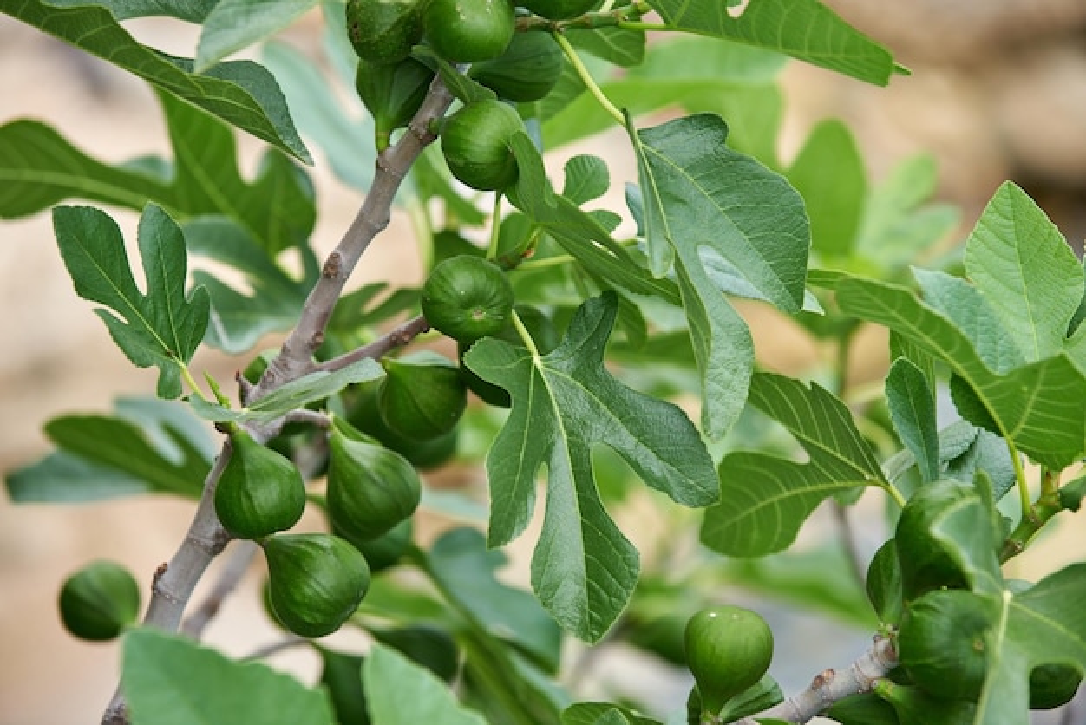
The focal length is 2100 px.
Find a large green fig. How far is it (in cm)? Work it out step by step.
Location: (366, 484)
Edge pixels: (340, 418), (385, 531)
Span in the image = √((385 − 340)² + (531 − 418)²) = 122 px
Actual span ≈ 5.2 cm
Depth = focal length × actual span / span in the image = 2100 × 5.2 / 122 = 89.5 cm
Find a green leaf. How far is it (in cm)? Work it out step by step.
Location: (566, 446)
Edge pixels: (580, 307), (597, 637)
Span in the image = √((597 − 580)² + (637 − 307)²) = 330 px
Actual span ≈ 13.6 cm
Depth = focal length × actual span / span in the image = 2100 × 13.6 / 330 = 86.5 cm
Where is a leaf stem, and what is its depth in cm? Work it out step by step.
Location: (588, 80)
Edge pixels: (556, 33), (623, 125)
Span in the image = √((623 − 556)² + (125 − 33)²) = 114 px
Actual span ≈ 4.7 cm
Depth = focal length × actual span / span in the image = 2100 × 4.7 / 114 = 86.6 cm
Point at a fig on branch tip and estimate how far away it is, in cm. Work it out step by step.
Location: (726, 653)
Edge pixels: (710, 711), (739, 607)
Span in the image = √((739 − 710)² + (711 − 607)²) = 108 px
Actual span ≈ 4.3 cm
Depth = focal length × actual span / span in the image = 2100 × 4.3 / 108 = 83.6 cm
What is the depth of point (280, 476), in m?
0.847
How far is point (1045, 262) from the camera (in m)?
0.842
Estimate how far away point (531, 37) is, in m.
0.880
